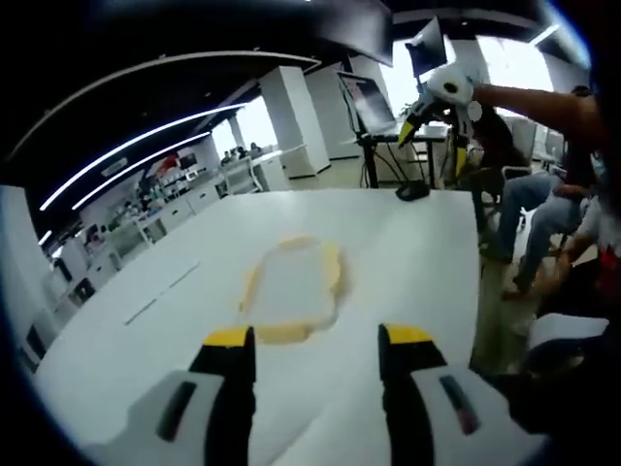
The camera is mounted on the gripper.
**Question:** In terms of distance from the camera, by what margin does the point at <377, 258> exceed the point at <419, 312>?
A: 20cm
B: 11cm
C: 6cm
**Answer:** B: 11cm

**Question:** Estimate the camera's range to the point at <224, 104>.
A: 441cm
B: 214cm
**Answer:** A: 441cm

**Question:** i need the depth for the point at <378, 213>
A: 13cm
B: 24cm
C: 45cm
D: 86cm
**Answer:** C: 45cm

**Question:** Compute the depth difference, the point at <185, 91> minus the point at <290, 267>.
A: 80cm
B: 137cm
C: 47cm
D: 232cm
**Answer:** D: 232cm

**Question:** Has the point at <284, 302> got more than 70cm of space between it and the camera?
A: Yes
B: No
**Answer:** B: No

